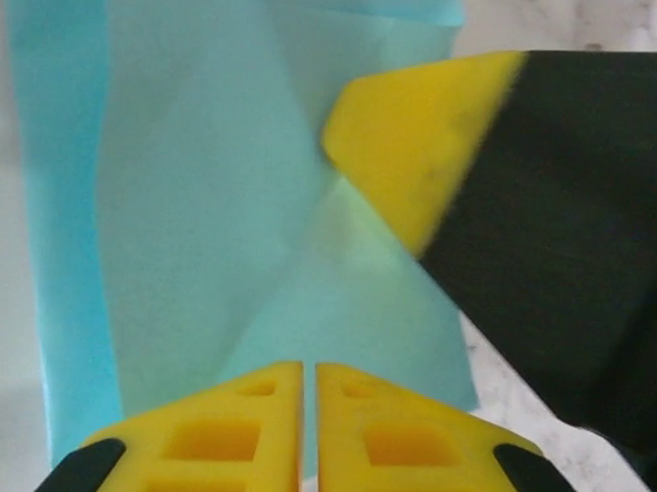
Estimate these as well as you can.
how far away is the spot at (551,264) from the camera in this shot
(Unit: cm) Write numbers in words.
eight centimetres
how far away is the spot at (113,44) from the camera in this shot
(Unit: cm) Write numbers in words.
eight centimetres
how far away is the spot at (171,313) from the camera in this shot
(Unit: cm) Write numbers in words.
ten centimetres
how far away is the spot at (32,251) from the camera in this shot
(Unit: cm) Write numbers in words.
eight centimetres
